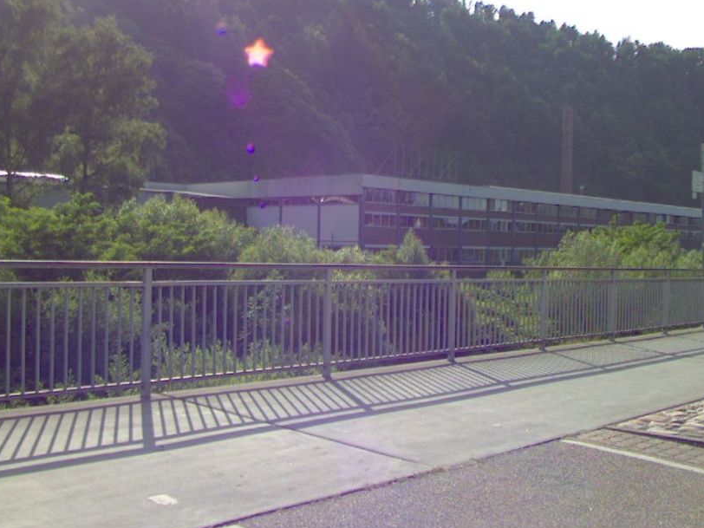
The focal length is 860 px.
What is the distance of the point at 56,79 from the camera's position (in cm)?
7452

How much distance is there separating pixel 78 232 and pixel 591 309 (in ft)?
89.0

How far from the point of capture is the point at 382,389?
8612mm

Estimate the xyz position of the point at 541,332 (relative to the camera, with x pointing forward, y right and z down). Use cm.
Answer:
(1301, 274, 97)

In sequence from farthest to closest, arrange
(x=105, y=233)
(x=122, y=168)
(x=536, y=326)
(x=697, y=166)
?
(x=122, y=168) > (x=105, y=233) > (x=697, y=166) > (x=536, y=326)

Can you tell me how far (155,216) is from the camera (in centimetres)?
4573

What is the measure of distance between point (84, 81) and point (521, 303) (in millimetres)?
68899

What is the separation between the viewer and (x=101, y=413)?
27.0 meters

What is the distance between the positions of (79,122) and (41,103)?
8162 millimetres

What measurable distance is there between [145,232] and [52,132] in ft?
94.9

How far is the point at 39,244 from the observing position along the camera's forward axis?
118ft

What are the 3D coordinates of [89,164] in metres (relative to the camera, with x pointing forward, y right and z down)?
(75.11, -23.59, -8.58)

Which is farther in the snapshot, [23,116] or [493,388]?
[23,116]

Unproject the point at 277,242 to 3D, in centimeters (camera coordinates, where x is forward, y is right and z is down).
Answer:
(4329, -383, -104)

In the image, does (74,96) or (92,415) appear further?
(74,96)

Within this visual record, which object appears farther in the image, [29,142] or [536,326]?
[29,142]

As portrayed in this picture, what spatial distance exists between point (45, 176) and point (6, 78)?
8.52 metres

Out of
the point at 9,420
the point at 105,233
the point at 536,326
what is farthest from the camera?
the point at 105,233

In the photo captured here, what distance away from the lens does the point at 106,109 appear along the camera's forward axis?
75903mm

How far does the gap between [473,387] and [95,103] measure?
69.1 meters

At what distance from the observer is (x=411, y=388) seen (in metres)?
8.85

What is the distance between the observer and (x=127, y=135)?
253ft

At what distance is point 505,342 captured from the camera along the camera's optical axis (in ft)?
40.2
